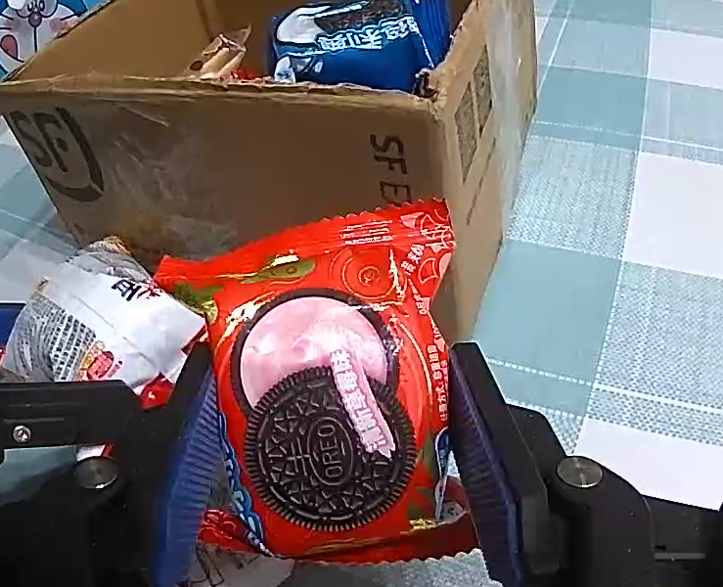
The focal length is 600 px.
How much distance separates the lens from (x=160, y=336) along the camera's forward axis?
0.17 meters

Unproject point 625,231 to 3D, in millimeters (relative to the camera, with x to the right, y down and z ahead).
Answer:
(111, -23, 235)

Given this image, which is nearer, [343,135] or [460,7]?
[343,135]

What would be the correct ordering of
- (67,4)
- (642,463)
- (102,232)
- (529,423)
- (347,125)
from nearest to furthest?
1. (529,423)
2. (347,125)
3. (642,463)
4. (102,232)
5. (67,4)

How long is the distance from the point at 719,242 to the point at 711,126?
0.09 metres

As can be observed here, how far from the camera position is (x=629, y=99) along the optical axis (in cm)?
29.8

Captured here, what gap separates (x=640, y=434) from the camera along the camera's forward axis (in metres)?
0.18

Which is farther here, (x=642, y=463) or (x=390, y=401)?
(x=642, y=463)

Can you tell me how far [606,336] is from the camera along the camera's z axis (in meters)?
0.20

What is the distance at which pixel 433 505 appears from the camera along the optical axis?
0.10m

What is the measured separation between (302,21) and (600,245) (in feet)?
0.48

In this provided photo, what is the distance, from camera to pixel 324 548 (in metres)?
0.10

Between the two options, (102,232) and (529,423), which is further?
(102,232)

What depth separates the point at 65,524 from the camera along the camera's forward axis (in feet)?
0.21

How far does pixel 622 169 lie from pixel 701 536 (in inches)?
8.93

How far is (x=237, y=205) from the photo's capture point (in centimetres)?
19.2

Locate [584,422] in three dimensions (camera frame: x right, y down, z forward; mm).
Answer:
(72, 43, 183)

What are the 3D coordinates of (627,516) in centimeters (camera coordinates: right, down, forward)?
(3.3, 2.9, 6.6)

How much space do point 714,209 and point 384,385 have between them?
0.678 feet

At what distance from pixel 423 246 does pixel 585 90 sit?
0.816 ft

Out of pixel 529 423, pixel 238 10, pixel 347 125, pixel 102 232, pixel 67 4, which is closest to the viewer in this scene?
pixel 529 423

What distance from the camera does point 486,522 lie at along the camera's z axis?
0.261ft

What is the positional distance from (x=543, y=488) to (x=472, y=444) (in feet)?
0.06
